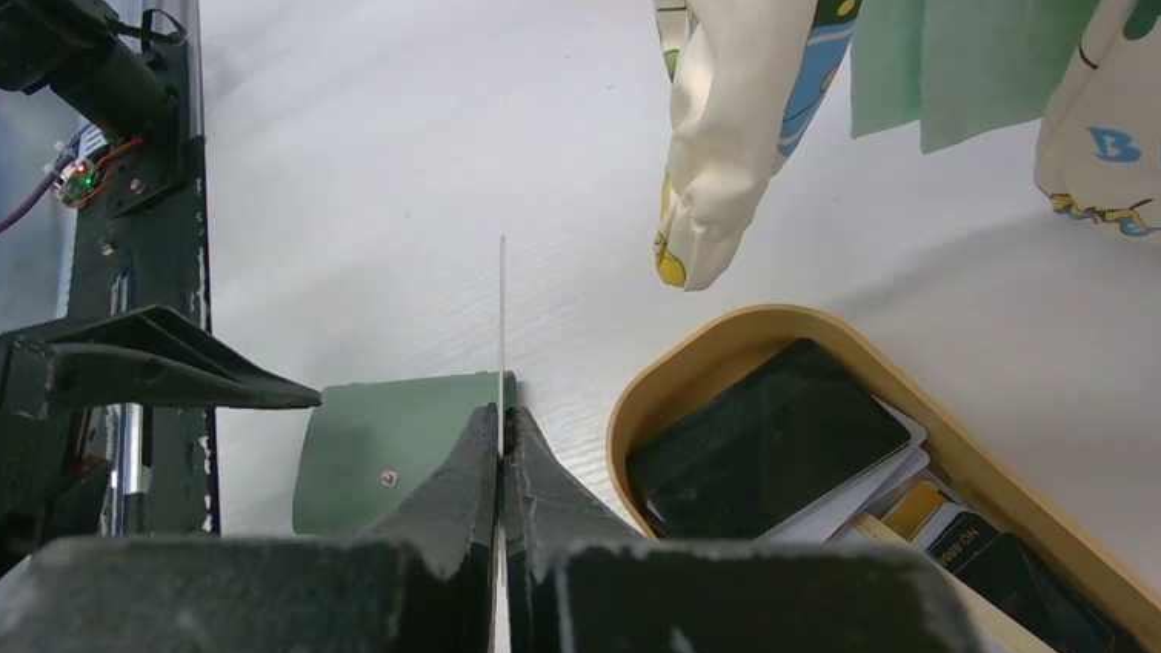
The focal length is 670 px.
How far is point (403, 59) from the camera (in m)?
0.463
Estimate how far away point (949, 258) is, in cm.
27.4
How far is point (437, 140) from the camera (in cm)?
41.5
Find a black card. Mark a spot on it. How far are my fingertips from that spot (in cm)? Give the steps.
Where the fingertips would meet: pixel (501, 418), depth ≈ 15.0 cm
Black card: pixel (795, 429), depth ≈ 23.8 cm
Ahead = object depth − fingertip depth = 23.8 − 15.0 = 8.8 cm
Right of the fingertips ≈ 10.5 cm
Down from the fingertips ≈ 1.4 cm
Total distance = √(ahead² + right² + down²) = √(8.8² + 10.5² + 1.4²) = 13.8 cm
